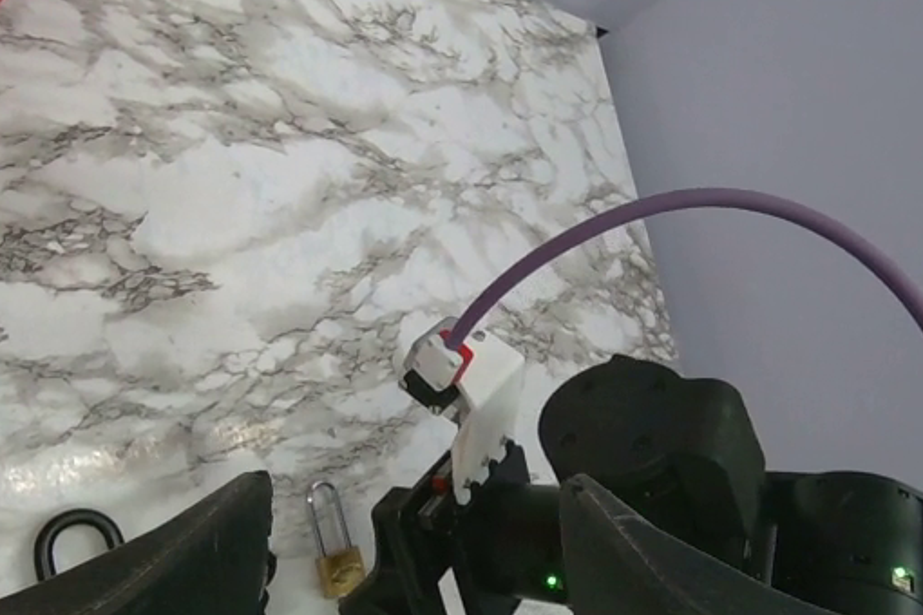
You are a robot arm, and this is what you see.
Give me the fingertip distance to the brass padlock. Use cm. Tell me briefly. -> 31.2 cm.
